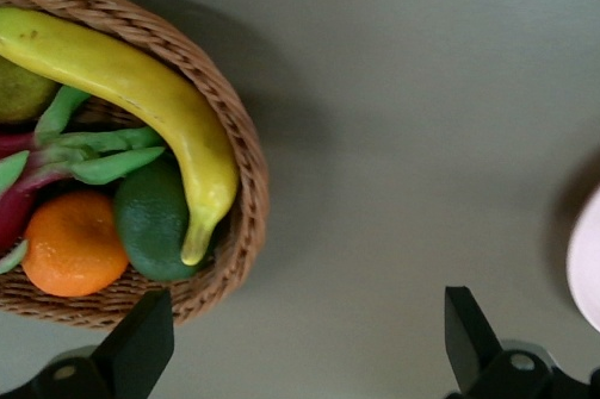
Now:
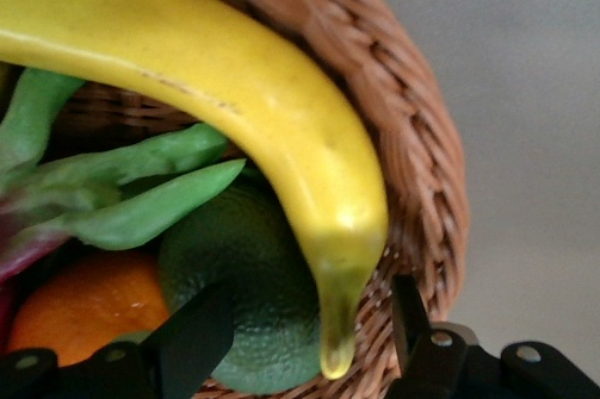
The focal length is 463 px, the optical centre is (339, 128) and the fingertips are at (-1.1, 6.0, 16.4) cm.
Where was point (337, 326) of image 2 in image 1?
[194, 237]
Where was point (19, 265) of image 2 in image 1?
[41, 182]
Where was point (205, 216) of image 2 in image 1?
[140, 174]
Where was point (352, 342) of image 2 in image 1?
[201, 247]
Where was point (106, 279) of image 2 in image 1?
[84, 202]
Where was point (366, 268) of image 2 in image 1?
[217, 213]
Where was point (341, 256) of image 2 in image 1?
[205, 203]
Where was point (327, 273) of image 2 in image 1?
[196, 211]
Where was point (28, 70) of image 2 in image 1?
[64, 86]
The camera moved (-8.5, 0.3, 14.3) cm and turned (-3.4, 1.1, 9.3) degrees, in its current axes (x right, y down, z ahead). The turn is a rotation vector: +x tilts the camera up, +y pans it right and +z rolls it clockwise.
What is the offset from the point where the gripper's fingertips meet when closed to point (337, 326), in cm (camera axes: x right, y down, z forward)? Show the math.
Match in image 1: (194, 237)
Lens distortion: small
Corrected for the turn = (194, 237) rotated by (3.4, -1.1, -9.3) degrees = (203, 231)
Disparity in x = 203 - 337 = -134 px
Pixels from centre = 203 - 339 = -136 px
Depth = (focal length * move right - pixels from centre * move ahead) / disparity = (463 * (-8.5) - (-136) * 14.3) / (-134) = (-3935.5 - (-1944.8)) / (-134) = -1990.7 / (-134) = 14.9 cm
Right of the camera = (x - centre x) * depth / focal length = (337 - 339) * 14.9 / 463 = -0.1 cm
Down from the camera = (y - centre y) * depth / focal length = (326 - 128) * 14.9 / 463 = 6.4 cm
From the fingertips = (right, down, depth) - fingertips = (-0.1, 6.4, 14.9) - (-1.1, 6.0, 16.4) = (1.0, 0.4, -1.5) cm
Between the fingers? yes
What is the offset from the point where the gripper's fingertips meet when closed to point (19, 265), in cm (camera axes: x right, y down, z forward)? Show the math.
Match in image 1: (41, 182)
Lens distortion: small
Corrected for the turn = (41, 182) rotated by (3.4, -1.1, -9.3) degrees = (41, 203)
Disparity in y = 203 - 265 = -62 px
Pixels from centre = 203 - 128 = 75 px
Depth = (focal length * move down - pixels from centre * move ahead) / disparity = (463 * 0.3 - 75 * 14.3) / (-62) = (138.9 - 1072.5) / (-62) = -933.6 / (-62) = 15.1 cm
Right of the camera = (x - centre x) * depth / focal length = (19 - 339) * 15.1 / 463 = -10.4 cm
Down from the camera = (y - centre y) * depth / focal length = (265 - 128) * 15.1 / 463 = 4.5 cm
From the fingertips = (right, down, depth) - fingertips = (-10.4, 4.5, 15.1) - (-1.1, 6.0, 16.4) = (-9.3, -1.5, -1.3) cm
Between the fingers? no
